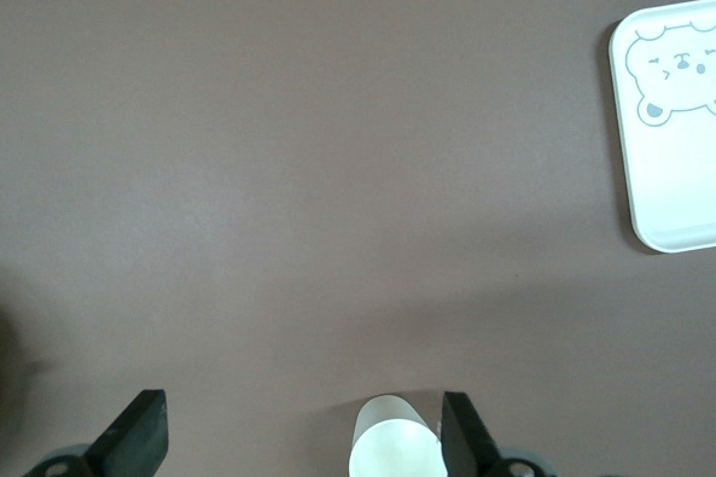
For the jaws to reach the cup near (x=397, y=472), they need to travel 0.060 m to the right, 0.136 m down and 0.188 m forward.
